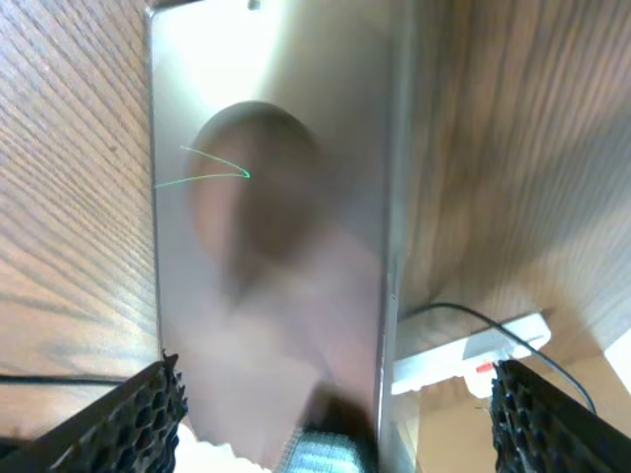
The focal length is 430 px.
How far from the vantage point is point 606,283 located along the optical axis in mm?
447

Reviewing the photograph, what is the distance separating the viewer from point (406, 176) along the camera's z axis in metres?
0.215

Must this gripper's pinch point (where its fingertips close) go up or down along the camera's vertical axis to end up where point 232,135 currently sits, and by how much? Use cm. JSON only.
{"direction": "up", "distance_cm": 7.3}

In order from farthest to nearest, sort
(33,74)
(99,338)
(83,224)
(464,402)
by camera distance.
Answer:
(464,402) > (99,338) > (83,224) > (33,74)

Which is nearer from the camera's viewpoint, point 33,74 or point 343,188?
point 33,74

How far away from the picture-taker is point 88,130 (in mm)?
152

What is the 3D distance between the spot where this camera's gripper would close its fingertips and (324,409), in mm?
12

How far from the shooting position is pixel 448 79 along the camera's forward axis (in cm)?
16.9

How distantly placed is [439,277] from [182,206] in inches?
8.27

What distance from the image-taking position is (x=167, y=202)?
7.46 inches

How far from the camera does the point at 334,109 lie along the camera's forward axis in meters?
0.167

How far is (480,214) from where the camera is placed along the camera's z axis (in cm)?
26.4

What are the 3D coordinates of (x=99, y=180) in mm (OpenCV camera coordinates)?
(-86, -22, 171)

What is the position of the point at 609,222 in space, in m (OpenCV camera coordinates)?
(0.227, -0.011, 0.321)

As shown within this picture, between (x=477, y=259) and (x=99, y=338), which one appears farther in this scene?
(x=477, y=259)

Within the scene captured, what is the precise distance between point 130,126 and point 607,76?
206 mm

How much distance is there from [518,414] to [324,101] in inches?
4.96

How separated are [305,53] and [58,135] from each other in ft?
0.298

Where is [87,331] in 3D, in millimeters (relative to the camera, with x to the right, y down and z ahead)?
(-141, 59, 267)

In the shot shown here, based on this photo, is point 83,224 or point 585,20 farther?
point 83,224

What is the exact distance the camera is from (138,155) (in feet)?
0.545

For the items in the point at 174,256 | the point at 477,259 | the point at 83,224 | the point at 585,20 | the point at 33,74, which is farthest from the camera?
the point at 477,259

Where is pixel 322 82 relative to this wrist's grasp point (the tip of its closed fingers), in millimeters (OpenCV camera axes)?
(1, -90, 61)

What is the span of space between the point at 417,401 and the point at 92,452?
2.364 ft

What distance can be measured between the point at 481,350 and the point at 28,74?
1.468 ft

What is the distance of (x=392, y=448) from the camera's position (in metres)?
0.107

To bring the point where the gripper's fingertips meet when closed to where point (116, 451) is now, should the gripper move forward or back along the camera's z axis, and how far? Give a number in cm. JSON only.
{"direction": "back", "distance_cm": 1.9}
